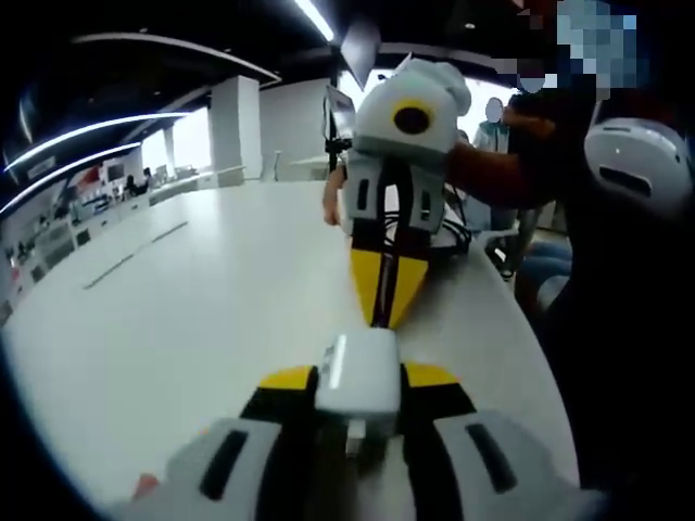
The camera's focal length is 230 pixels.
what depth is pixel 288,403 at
Approx. 0.074 m.
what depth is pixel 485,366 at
Approx. 0.119 m.
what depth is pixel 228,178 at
Approx. 3.244 m.
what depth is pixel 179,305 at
Approx. 0.174 m.
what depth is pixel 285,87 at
Approx. 3.877 m.
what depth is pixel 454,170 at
Approx. 0.272 m.
